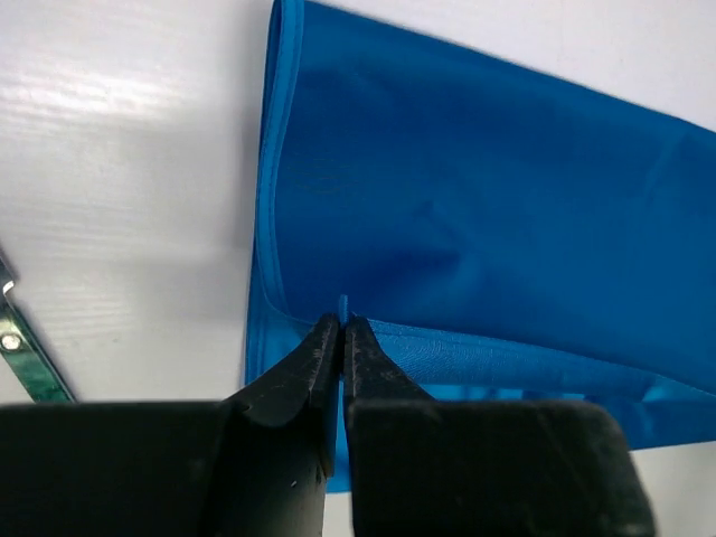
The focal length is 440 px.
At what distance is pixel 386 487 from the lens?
3.0 centimetres

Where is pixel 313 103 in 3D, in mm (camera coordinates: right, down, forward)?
(-20, -74, 188)

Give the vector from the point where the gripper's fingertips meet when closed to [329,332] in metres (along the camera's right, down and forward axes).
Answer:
(-0.003, 0.000, -0.028)

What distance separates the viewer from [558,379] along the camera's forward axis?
0.29 meters

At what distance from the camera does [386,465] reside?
3.0cm

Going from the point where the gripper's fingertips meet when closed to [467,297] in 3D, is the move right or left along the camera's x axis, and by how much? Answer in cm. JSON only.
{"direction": "right", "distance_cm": 6.5}

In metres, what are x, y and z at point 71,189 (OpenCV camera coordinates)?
(-0.118, -0.035, 0.176)

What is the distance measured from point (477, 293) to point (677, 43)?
0.670 feet

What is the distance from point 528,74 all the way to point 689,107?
142 mm

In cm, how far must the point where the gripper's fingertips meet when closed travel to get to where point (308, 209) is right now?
6.9

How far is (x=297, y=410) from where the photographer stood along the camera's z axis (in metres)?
0.07

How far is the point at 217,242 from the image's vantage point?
203mm

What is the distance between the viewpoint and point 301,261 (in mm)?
200

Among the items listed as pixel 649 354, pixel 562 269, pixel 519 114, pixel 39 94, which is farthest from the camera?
pixel 649 354

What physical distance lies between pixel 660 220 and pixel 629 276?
45 mm

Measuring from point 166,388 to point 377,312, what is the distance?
0.11 meters

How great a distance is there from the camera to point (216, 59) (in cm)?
18.2

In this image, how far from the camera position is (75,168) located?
175mm

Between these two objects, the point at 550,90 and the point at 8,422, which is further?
the point at 550,90

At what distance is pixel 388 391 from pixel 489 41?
21.0cm

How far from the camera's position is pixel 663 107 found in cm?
28.0

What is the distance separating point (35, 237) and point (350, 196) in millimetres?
132

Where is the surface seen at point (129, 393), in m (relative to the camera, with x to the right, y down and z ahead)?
(-0.111, 0.057, 0.207)

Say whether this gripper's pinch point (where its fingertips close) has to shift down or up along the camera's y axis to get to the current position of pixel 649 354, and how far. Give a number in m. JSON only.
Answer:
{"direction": "down", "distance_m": 0.043}

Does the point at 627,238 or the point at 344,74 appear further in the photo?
the point at 627,238

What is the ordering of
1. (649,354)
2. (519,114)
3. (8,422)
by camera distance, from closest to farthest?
(8,422), (519,114), (649,354)

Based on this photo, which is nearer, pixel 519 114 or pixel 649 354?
pixel 519 114
